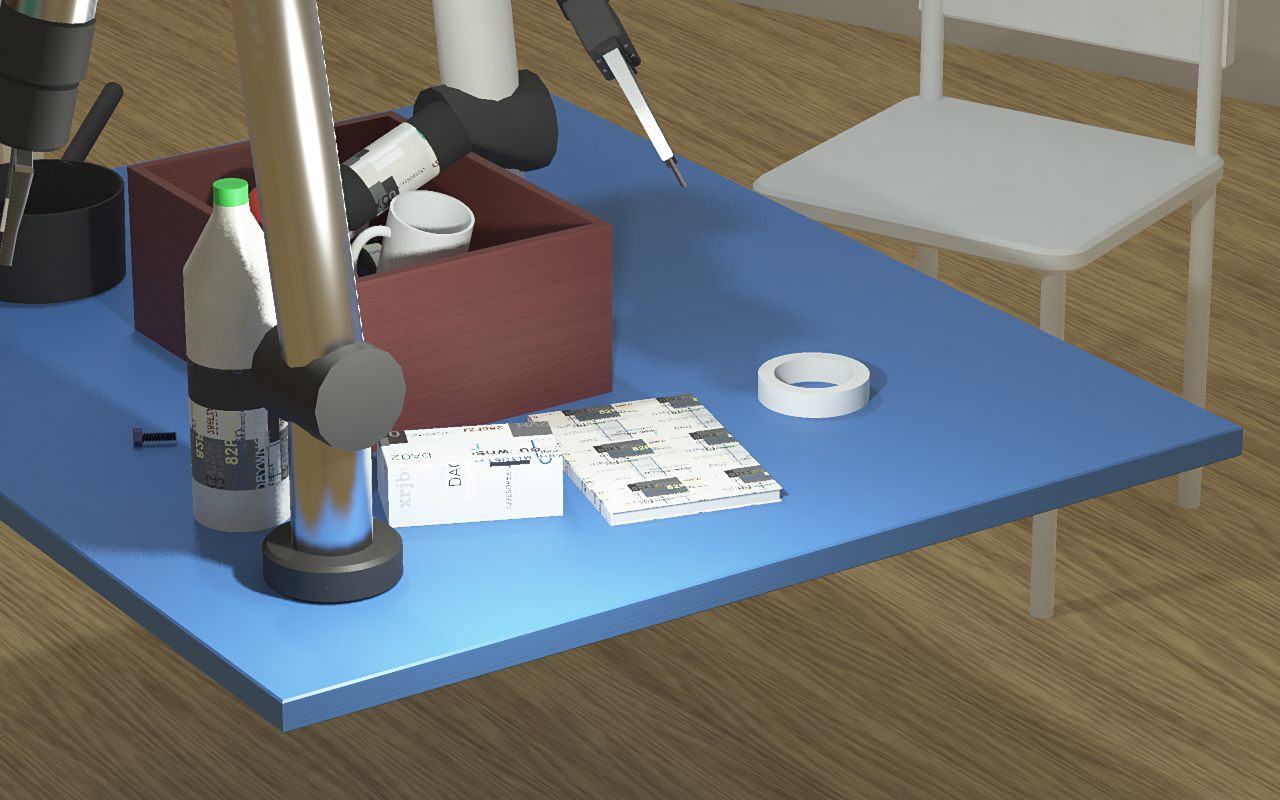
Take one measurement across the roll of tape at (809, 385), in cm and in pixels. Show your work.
Real size ≈ 10.4 cm
Edge pixels: (758, 385), (868, 385)
Size in the image = 868 - 758 = 110 px
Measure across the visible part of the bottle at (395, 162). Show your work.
Real size ≈ 6.0 cm
Edge pixels: (379, 138), (414, 190)
Size in the image = sqrt((414 - 379)^2 + (190 - 138)^2) = 63 px
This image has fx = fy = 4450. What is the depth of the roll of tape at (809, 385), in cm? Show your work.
Depth = focal length * real size / size in the image = 4450 * 10.4 / 110 = 420.7 cm
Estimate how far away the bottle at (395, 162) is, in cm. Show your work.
Depth = focal length * real size / size in the image = 4450 * 6.0 / 63 = 423.8 cm
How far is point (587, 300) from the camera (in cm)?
418.5
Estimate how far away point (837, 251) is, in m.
4.59
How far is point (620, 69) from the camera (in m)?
4.20
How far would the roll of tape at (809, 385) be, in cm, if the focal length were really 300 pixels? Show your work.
Depth = focal length * real size / size in the image = 300 * 10.4 / 110 = 28.4 cm
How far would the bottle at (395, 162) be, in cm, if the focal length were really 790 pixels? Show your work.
Depth = focal length * real size / size in the image = 790 * 6.0 / 63 = 75.2 cm
